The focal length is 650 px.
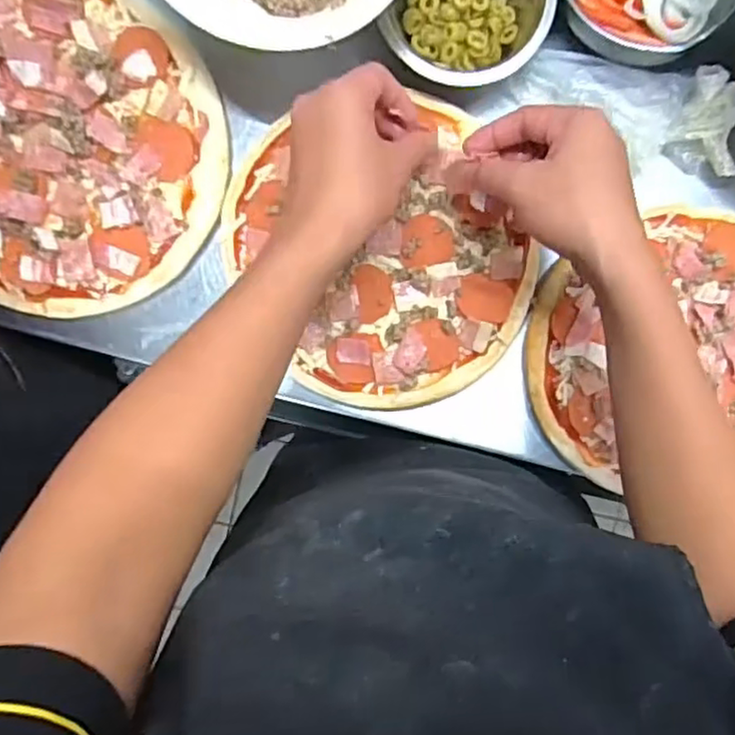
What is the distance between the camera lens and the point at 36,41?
55.3cm

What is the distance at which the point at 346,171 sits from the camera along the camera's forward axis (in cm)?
42.6

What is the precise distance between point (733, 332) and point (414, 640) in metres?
0.394

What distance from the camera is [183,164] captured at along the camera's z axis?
544 mm

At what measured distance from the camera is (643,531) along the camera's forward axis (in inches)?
14.73

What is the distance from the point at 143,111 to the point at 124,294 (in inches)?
5.32

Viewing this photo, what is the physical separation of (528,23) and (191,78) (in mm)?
259

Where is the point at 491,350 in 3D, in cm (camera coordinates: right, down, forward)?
(10.5, -1.0, 52.7)

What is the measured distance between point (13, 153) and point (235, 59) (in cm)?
18.0

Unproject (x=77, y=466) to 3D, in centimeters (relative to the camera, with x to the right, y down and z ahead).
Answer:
(-13.0, 5.0, 32.2)

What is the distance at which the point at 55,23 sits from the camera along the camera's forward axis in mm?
553

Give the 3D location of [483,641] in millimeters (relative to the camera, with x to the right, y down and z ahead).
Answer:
(47, 110, 243)

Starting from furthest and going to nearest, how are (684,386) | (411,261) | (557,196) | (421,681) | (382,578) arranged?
(411,261)
(557,196)
(684,386)
(382,578)
(421,681)

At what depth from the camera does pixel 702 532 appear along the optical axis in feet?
1.124

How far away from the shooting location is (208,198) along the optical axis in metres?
0.554

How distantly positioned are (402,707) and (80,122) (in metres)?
0.495

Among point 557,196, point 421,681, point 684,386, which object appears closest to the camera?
point 421,681

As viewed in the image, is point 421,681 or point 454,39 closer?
point 421,681

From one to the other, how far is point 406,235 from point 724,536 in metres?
0.321

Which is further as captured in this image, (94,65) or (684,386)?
(94,65)

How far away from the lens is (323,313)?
0.534 meters

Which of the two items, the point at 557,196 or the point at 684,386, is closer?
the point at 684,386

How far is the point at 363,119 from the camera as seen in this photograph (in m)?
0.437
